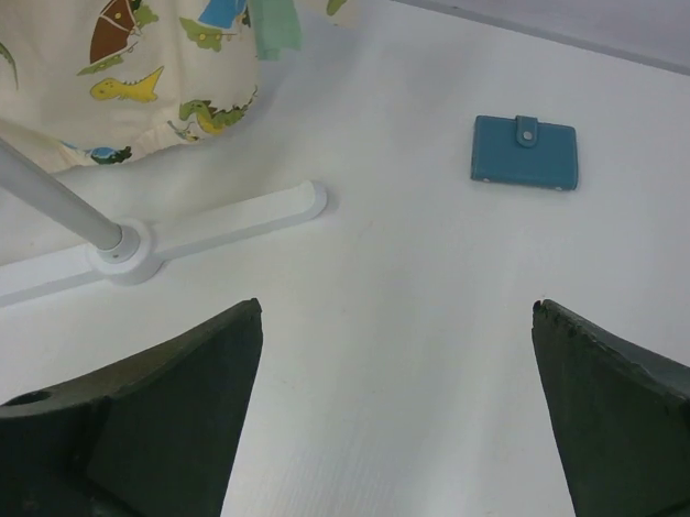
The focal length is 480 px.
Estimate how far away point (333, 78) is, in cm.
52.8
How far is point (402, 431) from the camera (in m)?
0.386
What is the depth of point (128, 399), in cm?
7.7
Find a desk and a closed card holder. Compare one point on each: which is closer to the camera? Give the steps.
Desk: at (431, 408), depth ≈ 39.4 cm
Closed card holder: at (525, 152), depth ≈ 47.7 cm
Compare the depths: 39.4 < 47.7
Closer: desk
